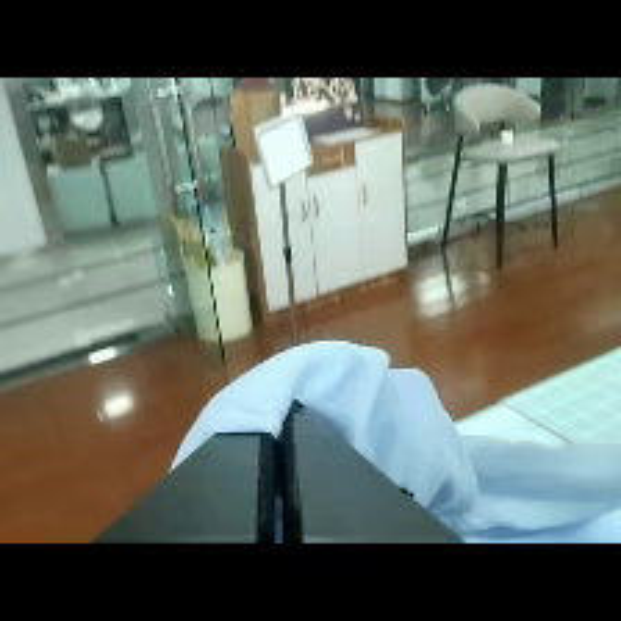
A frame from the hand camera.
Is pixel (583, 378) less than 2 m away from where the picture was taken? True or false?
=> true
